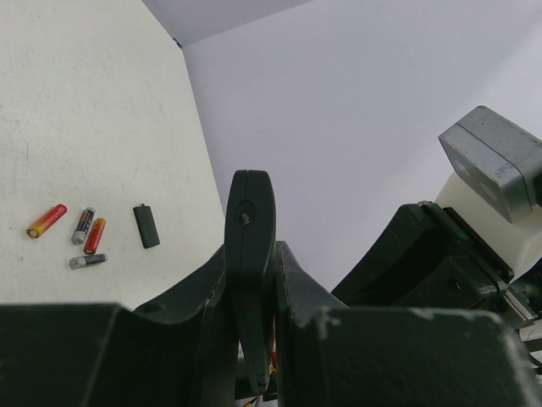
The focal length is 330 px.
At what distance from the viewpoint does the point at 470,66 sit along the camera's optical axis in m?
0.79

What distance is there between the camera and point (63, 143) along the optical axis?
1.108 ft

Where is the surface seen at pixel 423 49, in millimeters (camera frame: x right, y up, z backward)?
(380, 387, -810)

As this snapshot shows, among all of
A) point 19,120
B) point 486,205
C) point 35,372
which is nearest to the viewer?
point 35,372

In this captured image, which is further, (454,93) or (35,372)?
(454,93)

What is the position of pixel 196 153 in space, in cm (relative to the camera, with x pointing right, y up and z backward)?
(-16.6, 12.4, -76.5)

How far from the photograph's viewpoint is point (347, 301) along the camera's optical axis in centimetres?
19.4

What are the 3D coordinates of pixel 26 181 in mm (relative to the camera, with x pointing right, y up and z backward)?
(-207, 22, -281)

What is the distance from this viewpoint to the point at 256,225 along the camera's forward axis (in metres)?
0.09

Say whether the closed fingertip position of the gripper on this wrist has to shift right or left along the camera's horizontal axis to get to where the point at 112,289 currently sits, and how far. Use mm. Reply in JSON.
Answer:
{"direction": "left", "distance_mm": 162}

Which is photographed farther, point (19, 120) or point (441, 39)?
point (441, 39)

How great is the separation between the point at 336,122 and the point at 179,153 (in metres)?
0.41

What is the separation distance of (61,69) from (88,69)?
0.187 ft

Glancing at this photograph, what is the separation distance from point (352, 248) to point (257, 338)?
0.74m

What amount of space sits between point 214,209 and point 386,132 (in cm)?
45.8

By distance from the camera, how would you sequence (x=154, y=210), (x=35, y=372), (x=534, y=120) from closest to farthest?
(x=35, y=372) < (x=154, y=210) < (x=534, y=120)

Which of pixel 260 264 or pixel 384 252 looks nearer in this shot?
pixel 260 264

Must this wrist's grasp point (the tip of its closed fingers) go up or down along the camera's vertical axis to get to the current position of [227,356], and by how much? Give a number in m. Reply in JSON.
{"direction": "down", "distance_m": 0.023}

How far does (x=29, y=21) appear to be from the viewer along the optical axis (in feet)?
1.11

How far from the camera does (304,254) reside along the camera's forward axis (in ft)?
2.74

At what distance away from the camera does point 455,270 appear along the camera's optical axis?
0.15 metres

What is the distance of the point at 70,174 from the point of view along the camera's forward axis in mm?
337

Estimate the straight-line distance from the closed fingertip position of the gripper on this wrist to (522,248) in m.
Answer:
0.12

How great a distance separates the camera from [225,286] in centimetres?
9.1

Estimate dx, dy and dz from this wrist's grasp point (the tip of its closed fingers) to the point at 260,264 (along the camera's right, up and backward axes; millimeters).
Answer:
(3, 3, 68)

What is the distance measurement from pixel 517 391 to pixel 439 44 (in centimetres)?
96.2

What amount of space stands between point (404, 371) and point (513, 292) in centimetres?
16.5
